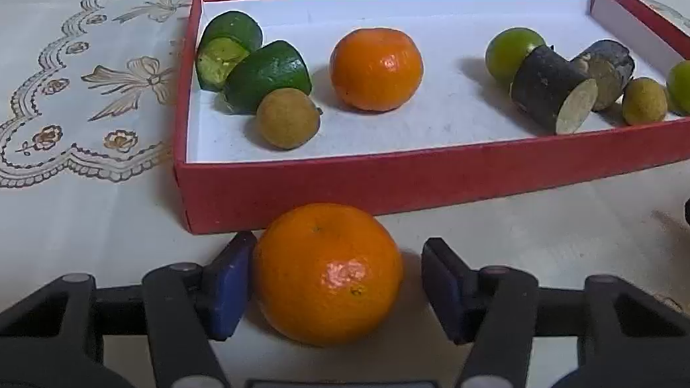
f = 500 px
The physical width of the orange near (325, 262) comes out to 0.040 m.
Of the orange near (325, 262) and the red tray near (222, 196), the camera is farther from the red tray.
